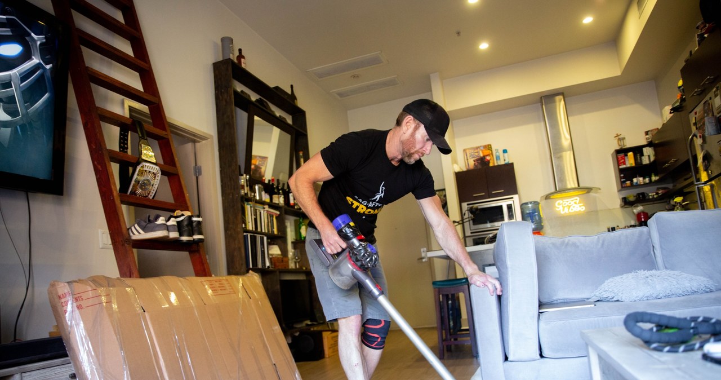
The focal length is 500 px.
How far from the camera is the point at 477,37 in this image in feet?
19.5

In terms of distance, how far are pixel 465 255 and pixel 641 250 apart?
3.11ft

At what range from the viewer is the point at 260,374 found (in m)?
2.57

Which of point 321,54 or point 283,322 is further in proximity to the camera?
point 321,54

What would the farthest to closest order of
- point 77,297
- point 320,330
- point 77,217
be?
1. point 320,330
2. point 77,217
3. point 77,297

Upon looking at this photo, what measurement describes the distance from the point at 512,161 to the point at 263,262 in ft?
14.1

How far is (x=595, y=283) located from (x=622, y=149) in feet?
15.6

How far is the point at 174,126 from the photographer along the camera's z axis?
146 inches

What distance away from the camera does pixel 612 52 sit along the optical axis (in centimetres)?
647

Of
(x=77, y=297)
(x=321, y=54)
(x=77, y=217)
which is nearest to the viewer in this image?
(x=77, y=297)

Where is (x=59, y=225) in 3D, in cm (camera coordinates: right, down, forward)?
(-159, 19, 265)

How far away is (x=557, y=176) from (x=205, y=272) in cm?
519

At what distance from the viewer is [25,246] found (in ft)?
8.04

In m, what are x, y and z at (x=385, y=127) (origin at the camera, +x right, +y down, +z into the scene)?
(0.37, -0.95, 7.57)

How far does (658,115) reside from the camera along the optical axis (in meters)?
6.64

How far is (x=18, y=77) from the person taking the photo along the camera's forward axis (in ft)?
8.01

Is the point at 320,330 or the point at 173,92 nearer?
the point at 173,92

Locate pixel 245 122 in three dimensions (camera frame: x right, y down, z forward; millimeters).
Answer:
(-1084, -637, 4750)

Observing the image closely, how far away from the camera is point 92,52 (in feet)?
10.2

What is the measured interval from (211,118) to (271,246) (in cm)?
129

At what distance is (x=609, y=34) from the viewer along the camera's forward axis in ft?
20.5

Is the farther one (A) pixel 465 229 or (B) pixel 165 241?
(A) pixel 465 229

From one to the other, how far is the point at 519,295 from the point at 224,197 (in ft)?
9.11
